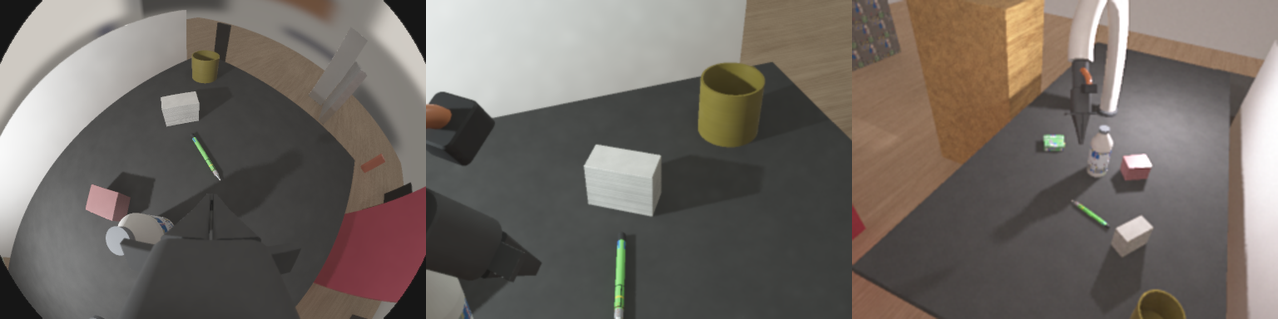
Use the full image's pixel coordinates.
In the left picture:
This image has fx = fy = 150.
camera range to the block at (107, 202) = 0.216 meters
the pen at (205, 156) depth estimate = 0.325 meters
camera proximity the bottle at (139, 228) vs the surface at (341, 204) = The bottle at (139, 228)
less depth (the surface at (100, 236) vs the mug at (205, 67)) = The surface at (100, 236)
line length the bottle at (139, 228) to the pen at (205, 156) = 0.217 meters
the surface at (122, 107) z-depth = 0.382 meters
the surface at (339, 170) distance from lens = 0.356 meters
